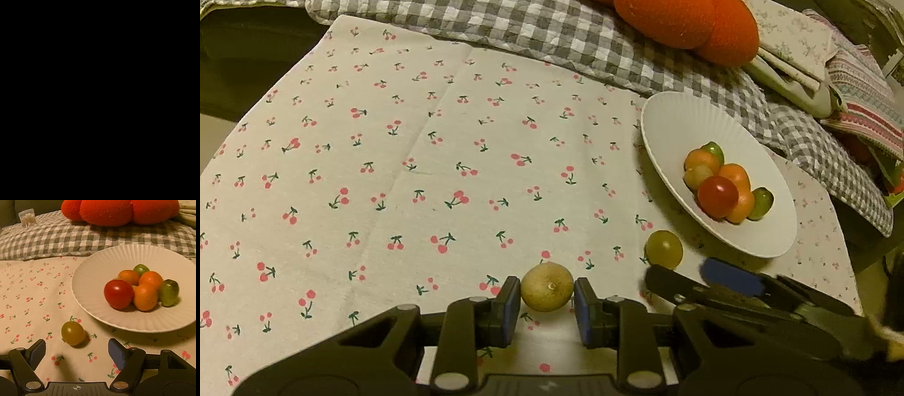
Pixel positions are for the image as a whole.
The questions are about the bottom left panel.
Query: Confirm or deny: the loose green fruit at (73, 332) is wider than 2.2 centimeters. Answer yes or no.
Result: yes
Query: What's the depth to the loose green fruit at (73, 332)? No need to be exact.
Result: Depth: 18 centimeters.
